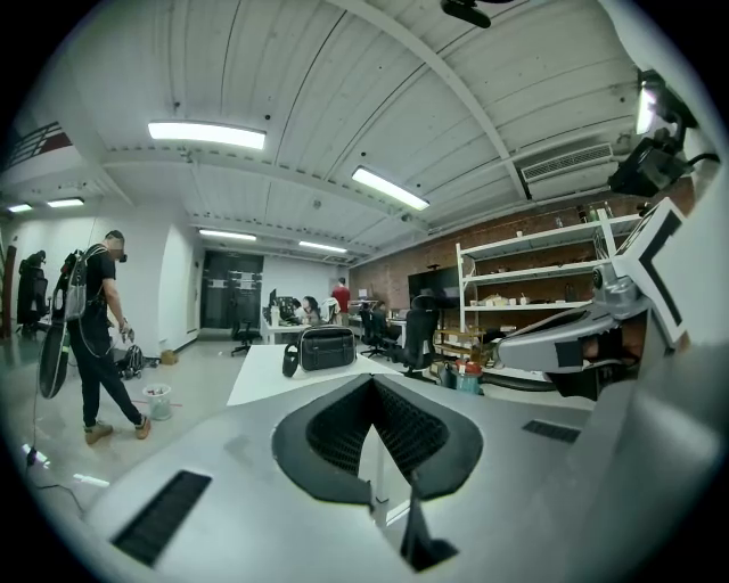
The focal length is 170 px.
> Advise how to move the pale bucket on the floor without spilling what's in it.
Keep it upright and lift slowly
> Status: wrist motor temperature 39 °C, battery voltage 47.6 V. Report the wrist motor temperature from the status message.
The wrist motor temperature is 39 °C.
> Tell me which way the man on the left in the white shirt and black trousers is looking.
The man on the left is wearing a black shirt, not a white one, and he is looking down and to the right.
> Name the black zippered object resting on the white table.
A black bag
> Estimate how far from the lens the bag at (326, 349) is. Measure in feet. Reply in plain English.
It's roughly 2.2 feet from the lens.
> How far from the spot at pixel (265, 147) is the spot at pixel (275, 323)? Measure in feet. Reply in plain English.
I get 7.1 feet.
